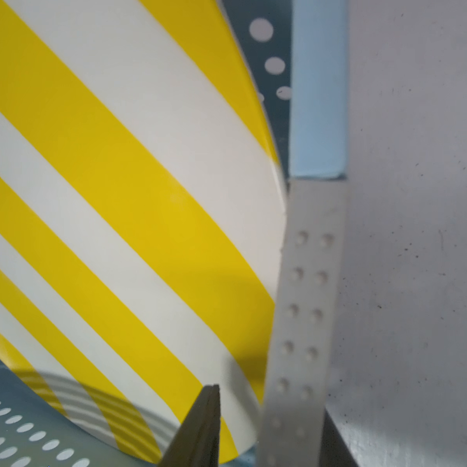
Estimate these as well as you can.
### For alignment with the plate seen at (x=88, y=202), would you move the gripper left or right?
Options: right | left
left

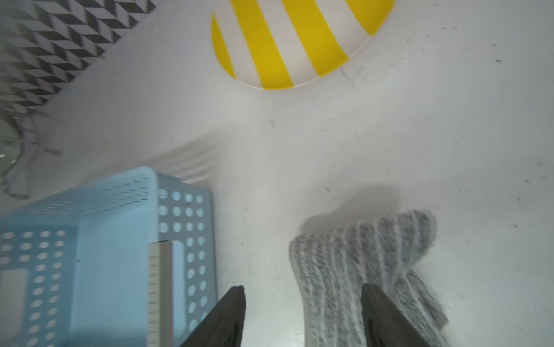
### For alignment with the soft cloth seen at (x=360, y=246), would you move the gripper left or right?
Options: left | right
right

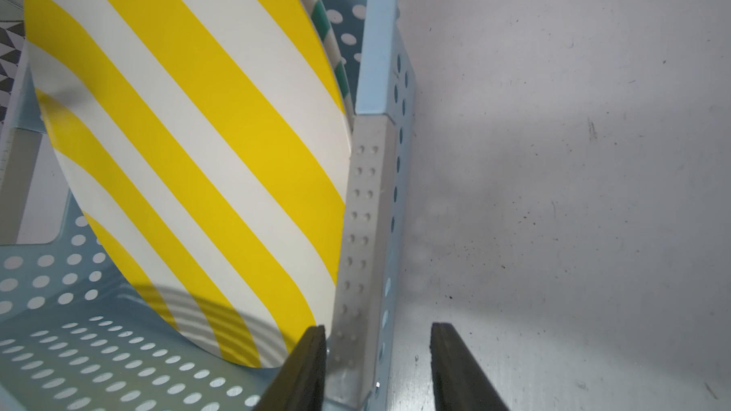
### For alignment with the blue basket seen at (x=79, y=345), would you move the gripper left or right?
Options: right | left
left

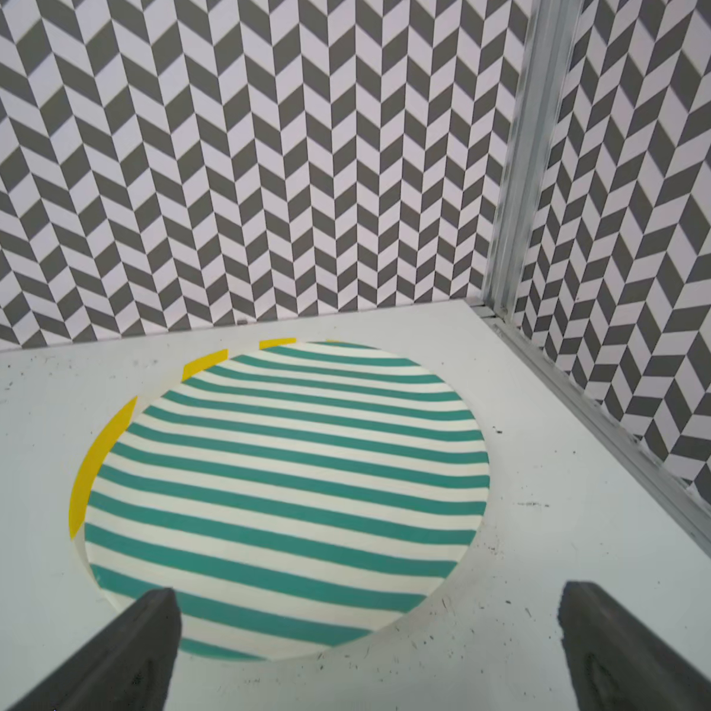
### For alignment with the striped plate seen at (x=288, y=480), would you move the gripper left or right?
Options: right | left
left

